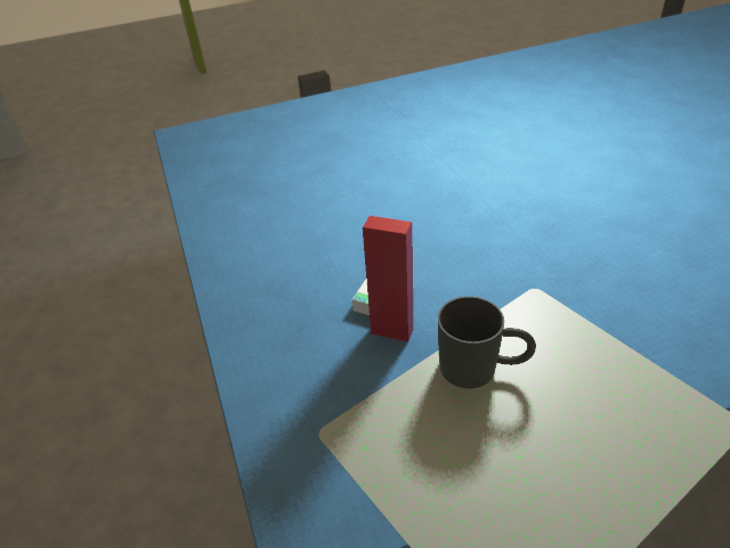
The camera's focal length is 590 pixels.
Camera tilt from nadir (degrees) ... 49
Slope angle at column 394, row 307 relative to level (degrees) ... 90
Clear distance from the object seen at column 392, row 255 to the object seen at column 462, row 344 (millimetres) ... 45
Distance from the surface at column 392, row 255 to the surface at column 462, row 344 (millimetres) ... 125
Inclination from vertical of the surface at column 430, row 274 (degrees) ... 90
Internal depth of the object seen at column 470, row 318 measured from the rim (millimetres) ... 75
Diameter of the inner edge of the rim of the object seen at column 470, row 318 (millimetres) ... 70
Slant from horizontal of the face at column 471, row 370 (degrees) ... 87
